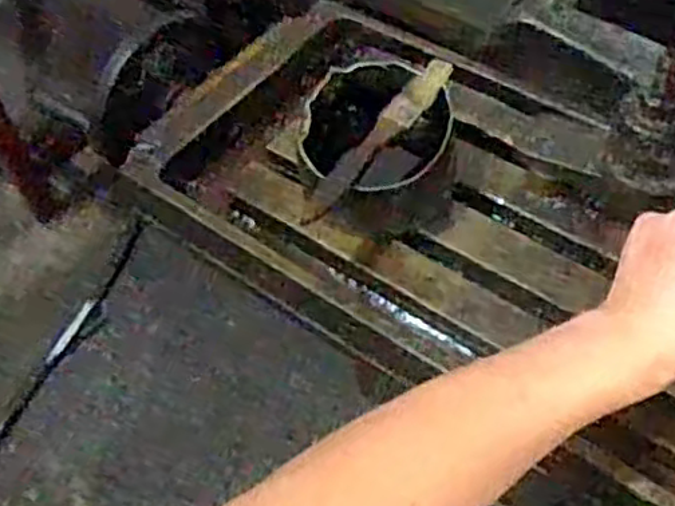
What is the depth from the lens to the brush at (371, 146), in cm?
55.5
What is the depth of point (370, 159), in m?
0.533
